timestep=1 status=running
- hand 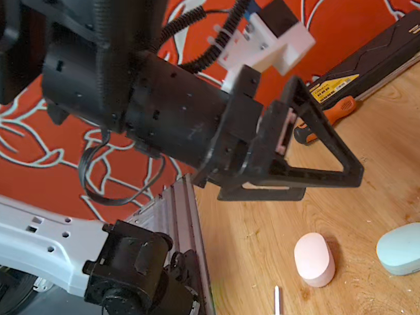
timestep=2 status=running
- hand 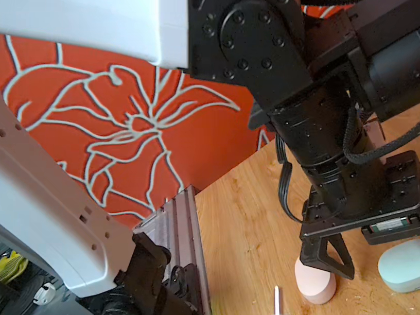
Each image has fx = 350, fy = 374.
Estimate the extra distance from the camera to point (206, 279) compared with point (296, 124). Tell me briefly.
28.1 cm more distance.

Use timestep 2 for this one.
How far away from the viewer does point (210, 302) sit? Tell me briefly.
Close to 46.6 cm.

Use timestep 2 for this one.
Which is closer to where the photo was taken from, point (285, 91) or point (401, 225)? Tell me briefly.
Point (285, 91) is the nearer one.

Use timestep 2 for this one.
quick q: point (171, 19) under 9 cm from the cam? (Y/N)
N.

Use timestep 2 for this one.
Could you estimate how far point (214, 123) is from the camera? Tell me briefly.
I'd say 69.5 cm.

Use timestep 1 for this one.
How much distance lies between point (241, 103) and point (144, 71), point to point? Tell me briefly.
Roughly 6.1 cm in a straight line.

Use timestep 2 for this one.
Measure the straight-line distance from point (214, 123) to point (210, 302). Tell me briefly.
Estimated: 33.5 cm.

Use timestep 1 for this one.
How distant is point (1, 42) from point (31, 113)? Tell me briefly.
Just about 46.5 cm.

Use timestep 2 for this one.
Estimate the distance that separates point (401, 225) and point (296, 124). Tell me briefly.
Around 11.9 cm.

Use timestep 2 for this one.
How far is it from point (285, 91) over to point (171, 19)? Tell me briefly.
Close to 7.3 cm.

